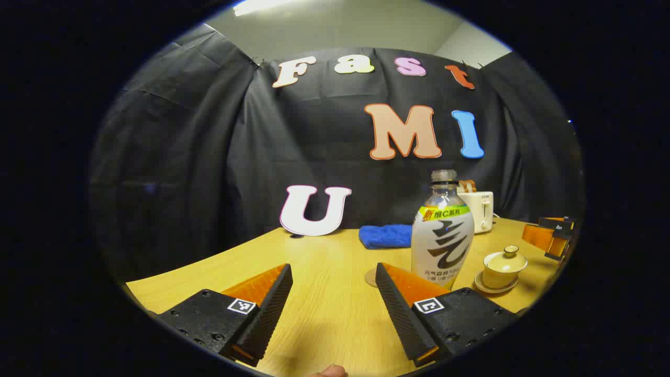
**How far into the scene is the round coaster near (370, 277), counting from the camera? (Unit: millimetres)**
269 mm, roughly.

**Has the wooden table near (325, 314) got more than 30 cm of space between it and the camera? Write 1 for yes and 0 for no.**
0

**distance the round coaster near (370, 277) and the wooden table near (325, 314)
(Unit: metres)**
Around 0.13 m.

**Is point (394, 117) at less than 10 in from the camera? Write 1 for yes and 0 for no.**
0

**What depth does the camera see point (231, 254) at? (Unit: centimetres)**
37 cm or so.

